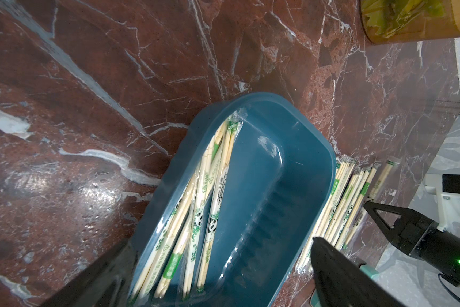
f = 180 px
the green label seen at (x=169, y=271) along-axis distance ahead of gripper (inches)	2
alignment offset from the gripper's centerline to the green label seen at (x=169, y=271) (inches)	2 left, 4 down
